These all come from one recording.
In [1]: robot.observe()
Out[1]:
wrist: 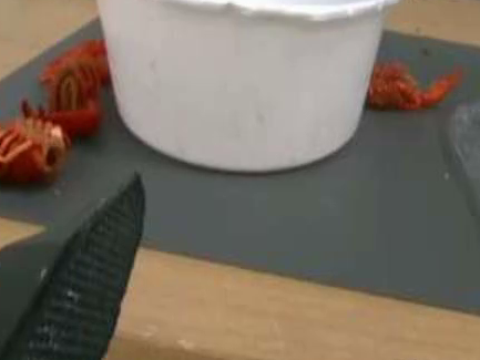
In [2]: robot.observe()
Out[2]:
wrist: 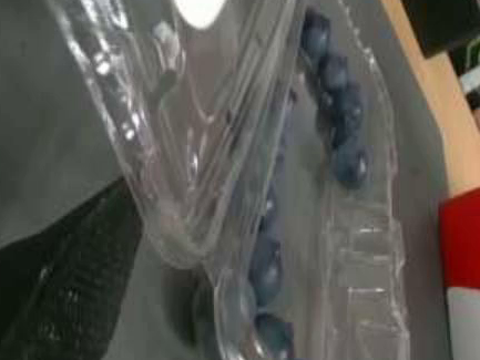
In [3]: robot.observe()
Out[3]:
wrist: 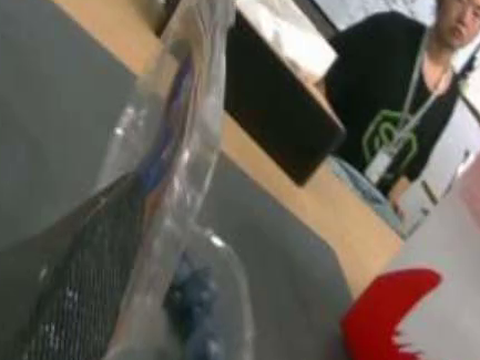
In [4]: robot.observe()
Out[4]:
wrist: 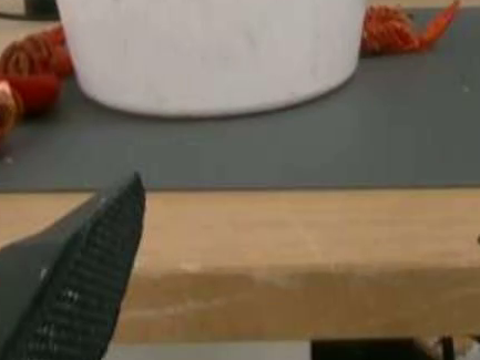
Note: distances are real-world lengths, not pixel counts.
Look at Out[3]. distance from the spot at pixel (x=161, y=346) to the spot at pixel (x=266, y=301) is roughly 5 inches
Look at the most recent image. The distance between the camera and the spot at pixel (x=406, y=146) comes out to 10 inches.
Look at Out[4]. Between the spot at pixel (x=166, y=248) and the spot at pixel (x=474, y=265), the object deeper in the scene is the spot at pixel (x=166, y=248).
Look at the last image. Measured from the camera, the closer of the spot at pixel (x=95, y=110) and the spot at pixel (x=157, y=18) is the spot at pixel (x=157, y=18).
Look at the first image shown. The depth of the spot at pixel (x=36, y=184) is 13 inches.
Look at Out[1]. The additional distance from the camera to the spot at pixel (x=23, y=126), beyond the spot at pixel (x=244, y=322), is 3 inches.
